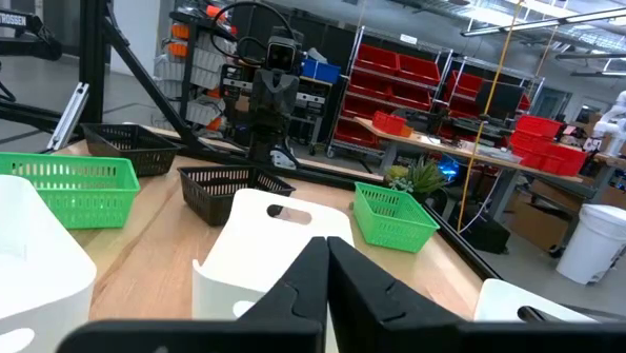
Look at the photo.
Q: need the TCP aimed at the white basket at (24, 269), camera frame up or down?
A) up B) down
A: B) down
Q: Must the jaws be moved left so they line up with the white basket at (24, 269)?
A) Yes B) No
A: A) Yes
